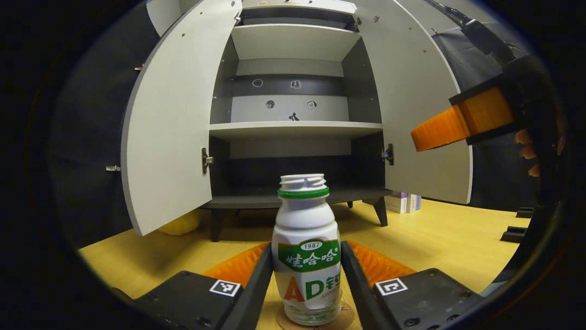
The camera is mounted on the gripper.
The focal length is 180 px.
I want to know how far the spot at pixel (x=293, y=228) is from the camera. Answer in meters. 0.107 meters
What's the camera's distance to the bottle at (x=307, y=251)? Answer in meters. 0.102 meters
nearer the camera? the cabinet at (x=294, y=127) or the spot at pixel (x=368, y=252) the spot at pixel (x=368, y=252)
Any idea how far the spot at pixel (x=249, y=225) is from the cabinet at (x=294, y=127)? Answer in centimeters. 40.4 centimeters
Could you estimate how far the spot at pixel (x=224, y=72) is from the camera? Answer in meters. 0.485 meters
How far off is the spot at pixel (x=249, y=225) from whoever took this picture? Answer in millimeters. 558 millimeters
